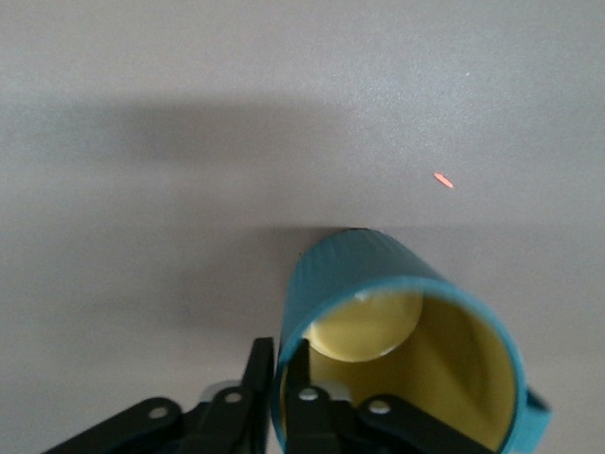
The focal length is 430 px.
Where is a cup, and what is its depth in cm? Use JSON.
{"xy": [388, 327], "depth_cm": 22.8}
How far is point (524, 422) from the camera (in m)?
0.153
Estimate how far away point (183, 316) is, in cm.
22.7
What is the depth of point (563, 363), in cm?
23.6
